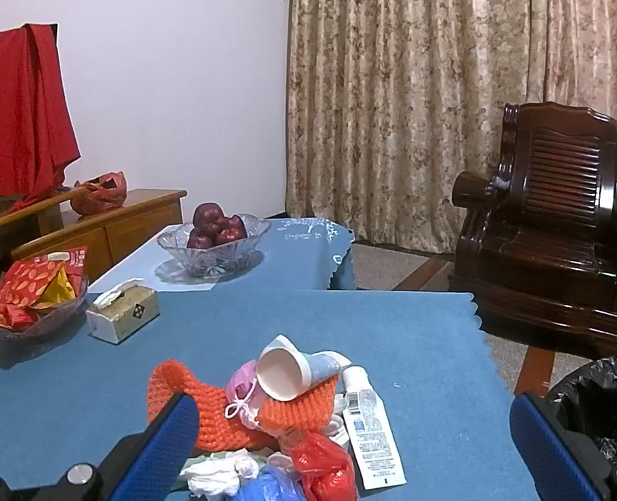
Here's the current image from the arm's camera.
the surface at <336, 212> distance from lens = 267 centimetres
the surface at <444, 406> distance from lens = 39 centimetres
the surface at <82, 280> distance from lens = 68 centimetres
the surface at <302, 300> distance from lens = 67 centimetres
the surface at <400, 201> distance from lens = 239 centimetres
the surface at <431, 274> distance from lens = 202 centimetres
